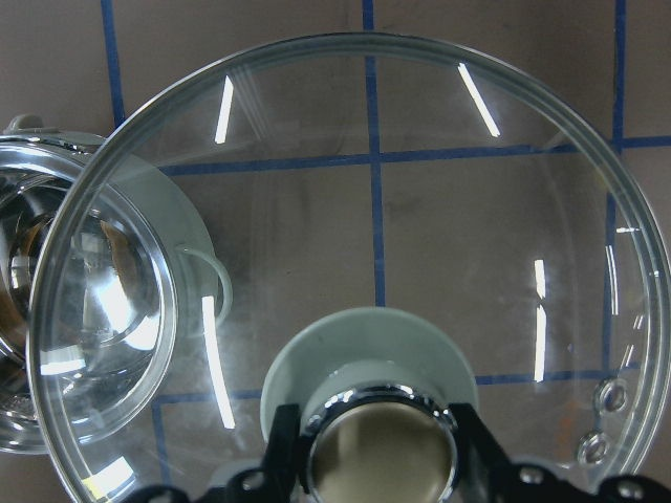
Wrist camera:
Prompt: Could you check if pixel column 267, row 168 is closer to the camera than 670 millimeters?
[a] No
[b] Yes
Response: [b] Yes

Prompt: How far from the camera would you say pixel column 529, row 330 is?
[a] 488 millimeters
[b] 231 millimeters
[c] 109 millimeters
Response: [a] 488 millimeters

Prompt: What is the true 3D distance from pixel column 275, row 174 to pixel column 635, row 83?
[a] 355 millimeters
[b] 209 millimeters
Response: [a] 355 millimeters

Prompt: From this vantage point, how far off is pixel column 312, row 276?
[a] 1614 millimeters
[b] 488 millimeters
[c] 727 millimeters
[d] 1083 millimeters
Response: [b] 488 millimeters

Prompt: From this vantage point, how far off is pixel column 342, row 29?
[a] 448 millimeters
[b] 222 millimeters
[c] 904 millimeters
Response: [a] 448 millimeters

